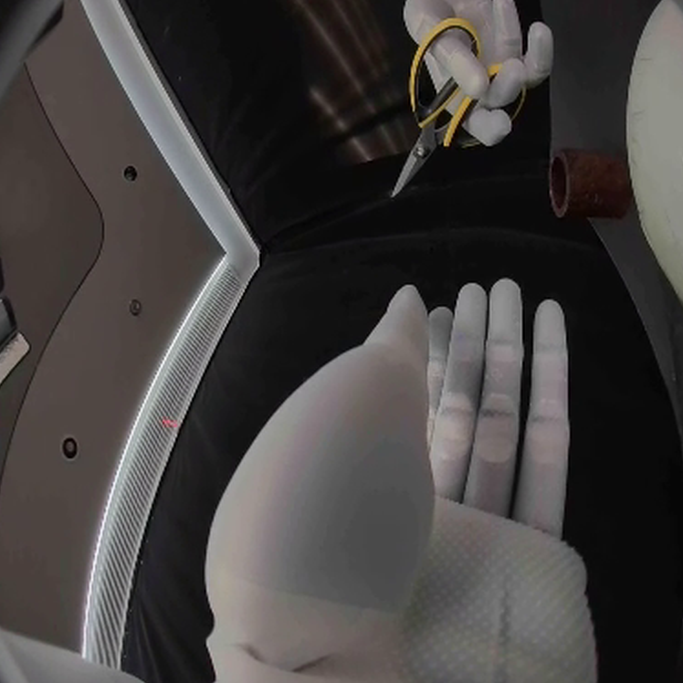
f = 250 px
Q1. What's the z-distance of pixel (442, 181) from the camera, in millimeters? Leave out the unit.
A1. 1023

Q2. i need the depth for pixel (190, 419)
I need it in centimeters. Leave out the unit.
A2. 116.6

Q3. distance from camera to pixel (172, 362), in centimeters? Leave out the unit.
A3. 118.8

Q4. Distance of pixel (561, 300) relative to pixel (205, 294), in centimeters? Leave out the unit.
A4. 170.2

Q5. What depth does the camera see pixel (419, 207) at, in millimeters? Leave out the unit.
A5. 1068

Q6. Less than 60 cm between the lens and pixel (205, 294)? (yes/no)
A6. no

